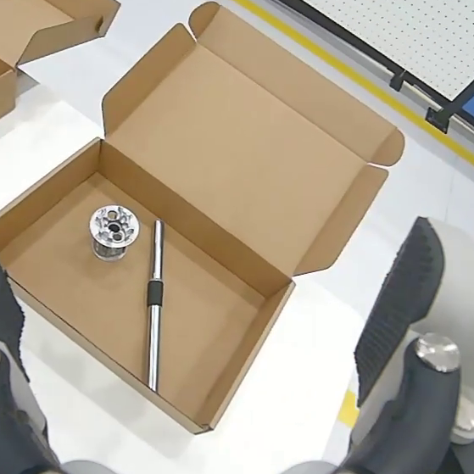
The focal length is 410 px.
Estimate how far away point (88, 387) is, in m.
0.437
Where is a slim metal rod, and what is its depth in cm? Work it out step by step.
Location: (156, 285)
Endpoints: (150, 387), (159, 219)
Span in the image = sqrt((159 - 150)^2 + (387 - 219)^2) = 168 px
Physical span ≈ 19.9 cm
Depth = focal length * physical span / span in the image = 410 * 19.9 / 168 = 48.6 cm
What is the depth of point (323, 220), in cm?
52.7
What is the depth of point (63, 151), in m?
0.570
